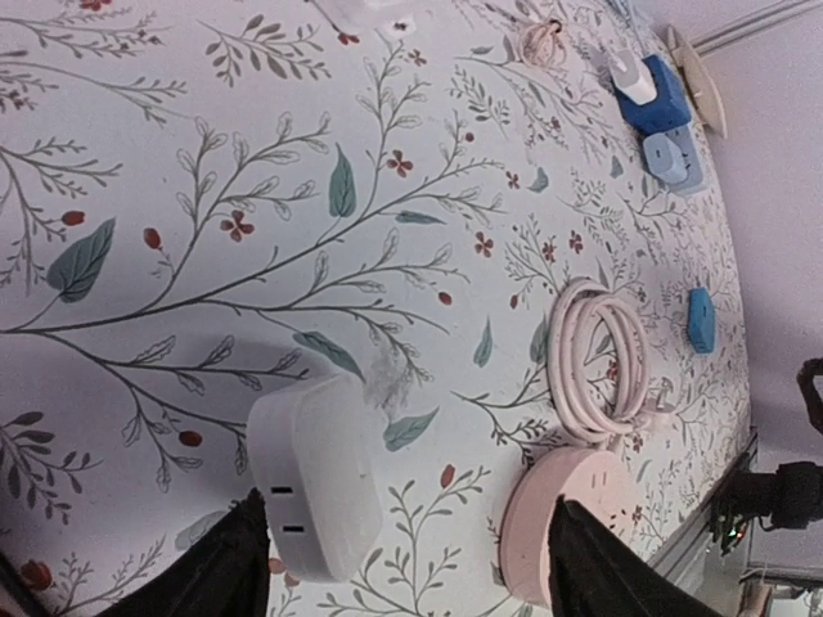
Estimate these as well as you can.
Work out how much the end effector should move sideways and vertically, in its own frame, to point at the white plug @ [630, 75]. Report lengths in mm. Move 202 mm right and 134 mm up.
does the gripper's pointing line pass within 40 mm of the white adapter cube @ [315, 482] Yes
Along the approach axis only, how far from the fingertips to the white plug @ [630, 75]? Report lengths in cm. 32 cm along the approach axis.
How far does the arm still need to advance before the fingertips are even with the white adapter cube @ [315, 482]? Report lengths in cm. 2 cm more.
